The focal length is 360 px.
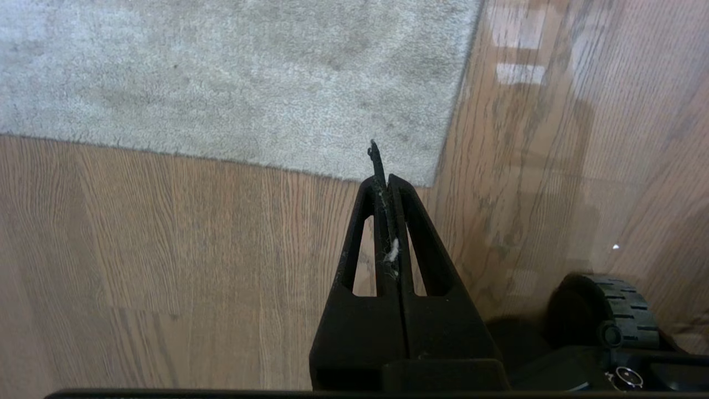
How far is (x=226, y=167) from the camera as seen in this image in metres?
0.484

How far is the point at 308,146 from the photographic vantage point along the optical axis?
0.450 meters

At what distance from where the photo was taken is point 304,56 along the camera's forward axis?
16.25 inches

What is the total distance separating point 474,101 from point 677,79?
23.7 centimetres

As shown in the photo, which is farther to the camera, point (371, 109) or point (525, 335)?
point (525, 335)

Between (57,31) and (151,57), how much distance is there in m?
0.110

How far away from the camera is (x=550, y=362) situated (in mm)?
361

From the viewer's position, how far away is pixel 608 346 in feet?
1.224

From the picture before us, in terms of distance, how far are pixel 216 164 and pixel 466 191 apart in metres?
0.344

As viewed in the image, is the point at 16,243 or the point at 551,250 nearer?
the point at 551,250

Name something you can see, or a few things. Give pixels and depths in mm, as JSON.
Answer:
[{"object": "wheel", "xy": [610, 310], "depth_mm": 435}]

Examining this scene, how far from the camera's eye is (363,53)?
0.406 meters

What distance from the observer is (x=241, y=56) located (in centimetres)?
41.6

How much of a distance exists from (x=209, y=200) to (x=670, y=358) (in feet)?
1.882

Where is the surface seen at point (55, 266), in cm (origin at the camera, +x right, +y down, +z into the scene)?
(-49.2, 9.6, 58.4)

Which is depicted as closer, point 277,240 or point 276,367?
point 277,240

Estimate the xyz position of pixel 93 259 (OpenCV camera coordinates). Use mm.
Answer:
(-420, 84, 572)

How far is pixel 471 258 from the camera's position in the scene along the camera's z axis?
0.534 meters
